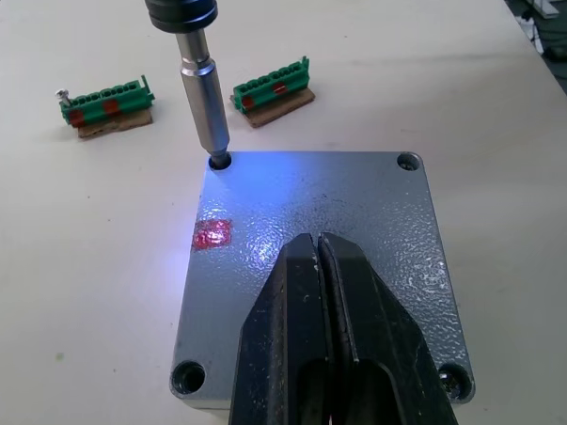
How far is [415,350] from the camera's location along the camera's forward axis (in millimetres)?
61

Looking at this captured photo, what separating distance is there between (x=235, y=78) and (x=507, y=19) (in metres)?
0.189

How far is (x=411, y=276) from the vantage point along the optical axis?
0.320 feet

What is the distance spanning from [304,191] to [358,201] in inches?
0.66

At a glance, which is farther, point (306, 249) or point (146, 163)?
point (146, 163)

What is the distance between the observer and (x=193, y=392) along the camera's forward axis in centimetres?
8.5

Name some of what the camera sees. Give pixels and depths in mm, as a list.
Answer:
- lid [304,198]: 112 mm

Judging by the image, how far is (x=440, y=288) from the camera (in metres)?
0.096

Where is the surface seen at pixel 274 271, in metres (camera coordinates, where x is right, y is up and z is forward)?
(-0.002, -0.014, 0.091)

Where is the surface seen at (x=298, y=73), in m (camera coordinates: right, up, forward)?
(0.008, 0.074, 0.200)

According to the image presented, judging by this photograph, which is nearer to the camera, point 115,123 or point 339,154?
point 339,154

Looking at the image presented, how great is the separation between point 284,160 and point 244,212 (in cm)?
2.4

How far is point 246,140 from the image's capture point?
197 millimetres

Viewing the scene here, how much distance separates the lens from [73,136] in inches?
7.88

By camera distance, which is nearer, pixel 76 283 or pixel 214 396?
pixel 214 396

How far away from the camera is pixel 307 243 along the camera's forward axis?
9.8 centimetres

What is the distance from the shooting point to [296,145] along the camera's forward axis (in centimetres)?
19.4
